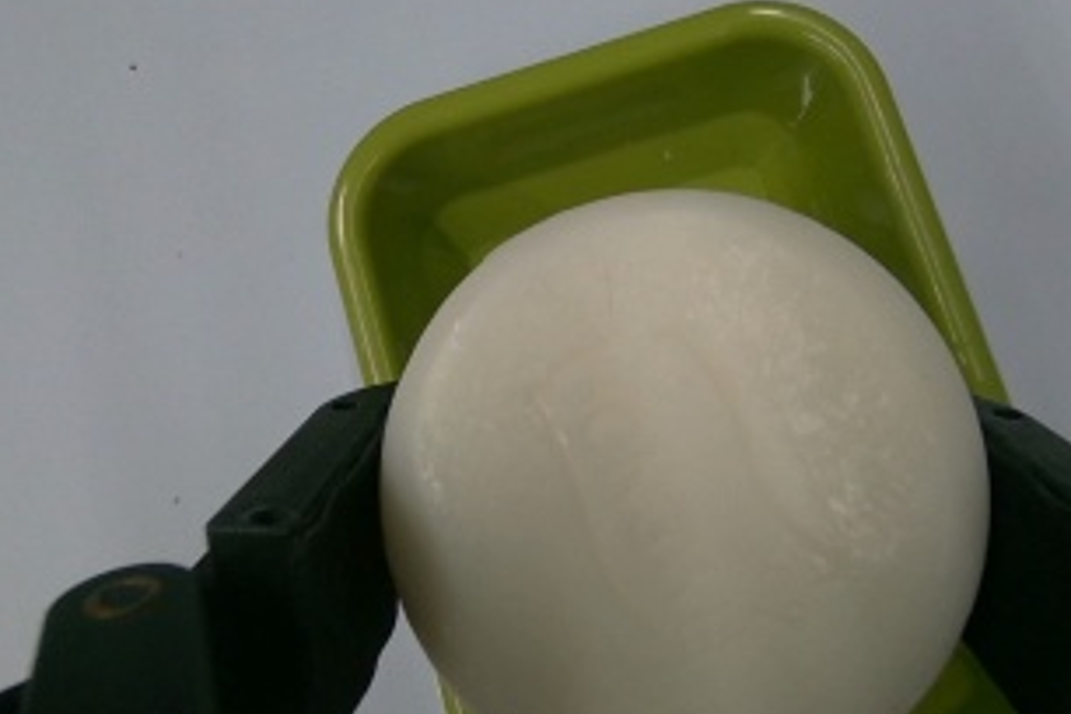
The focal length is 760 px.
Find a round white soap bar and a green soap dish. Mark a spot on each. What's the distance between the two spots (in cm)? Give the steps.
Round white soap bar: pixel (687, 488), depth ≈ 7.1 cm
Green soap dish: pixel (729, 103), depth ≈ 13.6 cm
Offset across the image ≈ 6.1 cm
Depth offset = 13.6 − 7.1 = 6.5 cm
Distance = √(offset across the image² + depth offset²) = √(6.1² + 6.5²) = 8.9 cm
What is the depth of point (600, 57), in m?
0.127
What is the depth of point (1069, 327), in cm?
14.5
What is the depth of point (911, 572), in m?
0.071
